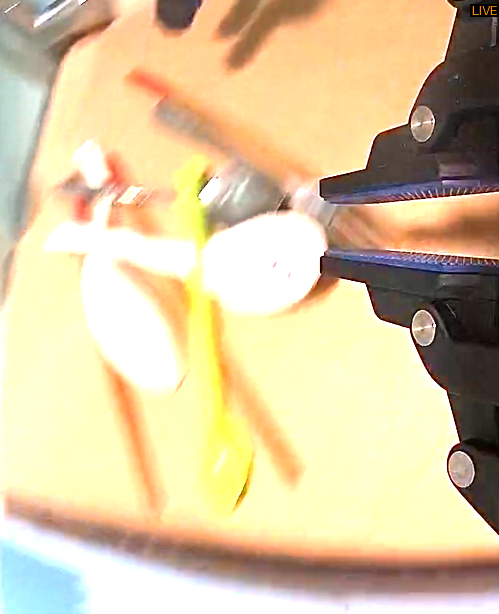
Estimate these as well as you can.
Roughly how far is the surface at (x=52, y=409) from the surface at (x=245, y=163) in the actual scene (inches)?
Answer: 7.4 in.
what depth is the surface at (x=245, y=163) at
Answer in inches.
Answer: 9.2 in.
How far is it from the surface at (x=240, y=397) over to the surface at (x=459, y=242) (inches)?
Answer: 4.8 in.
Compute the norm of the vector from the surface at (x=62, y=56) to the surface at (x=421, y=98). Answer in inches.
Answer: 15.3 in.
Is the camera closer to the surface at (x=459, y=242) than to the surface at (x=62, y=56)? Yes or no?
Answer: Yes.
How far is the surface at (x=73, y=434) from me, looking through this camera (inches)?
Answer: 10.1 in.
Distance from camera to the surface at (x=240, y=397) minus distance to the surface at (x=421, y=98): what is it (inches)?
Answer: 5.6 in.
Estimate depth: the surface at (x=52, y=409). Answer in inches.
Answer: 10.5 in.
